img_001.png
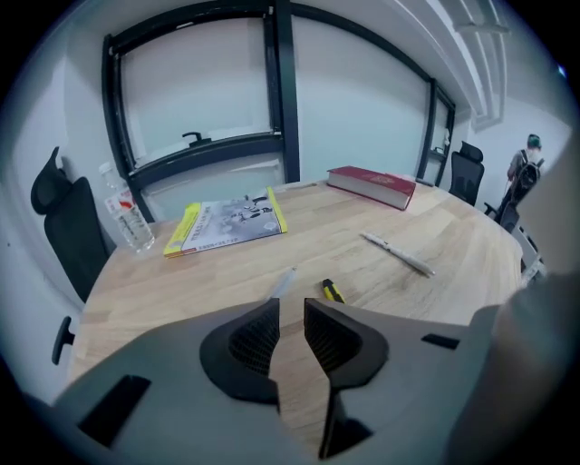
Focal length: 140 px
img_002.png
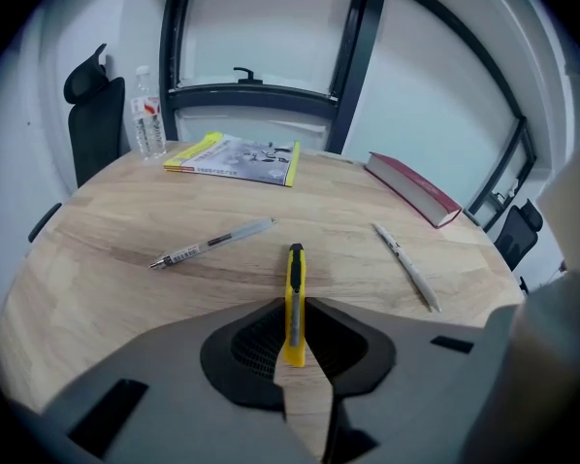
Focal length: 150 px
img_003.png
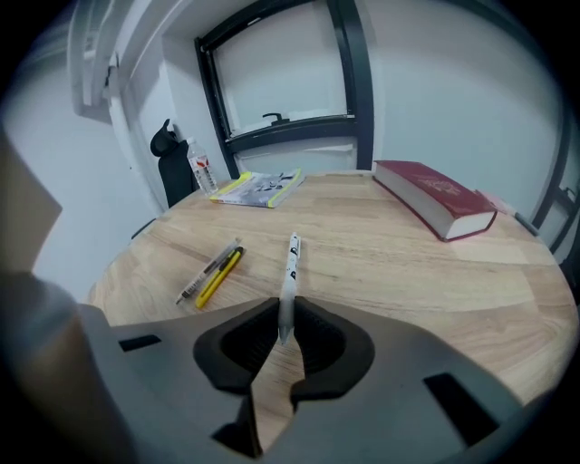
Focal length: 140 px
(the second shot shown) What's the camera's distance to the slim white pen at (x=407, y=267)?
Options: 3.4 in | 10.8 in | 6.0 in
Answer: 6.0 in
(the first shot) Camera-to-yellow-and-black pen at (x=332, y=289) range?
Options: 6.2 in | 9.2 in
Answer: 6.2 in
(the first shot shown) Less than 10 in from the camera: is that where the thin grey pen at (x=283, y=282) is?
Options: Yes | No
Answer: Yes
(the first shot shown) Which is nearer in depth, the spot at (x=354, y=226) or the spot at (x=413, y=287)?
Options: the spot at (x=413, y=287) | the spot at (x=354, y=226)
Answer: the spot at (x=413, y=287)
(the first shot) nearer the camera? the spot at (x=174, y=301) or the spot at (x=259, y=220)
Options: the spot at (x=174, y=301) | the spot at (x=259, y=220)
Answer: the spot at (x=174, y=301)
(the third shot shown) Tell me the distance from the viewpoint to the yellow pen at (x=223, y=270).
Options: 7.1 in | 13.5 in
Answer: 7.1 in
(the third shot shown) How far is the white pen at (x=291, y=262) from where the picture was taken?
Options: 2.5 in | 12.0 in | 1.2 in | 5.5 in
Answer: 5.5 in
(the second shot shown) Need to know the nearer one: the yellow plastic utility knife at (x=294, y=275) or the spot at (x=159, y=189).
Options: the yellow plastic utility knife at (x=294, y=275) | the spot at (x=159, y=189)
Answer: the yellow plastic utility knife at (x=294, y=275)
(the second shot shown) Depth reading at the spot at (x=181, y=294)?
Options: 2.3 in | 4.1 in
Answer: 4.1 in
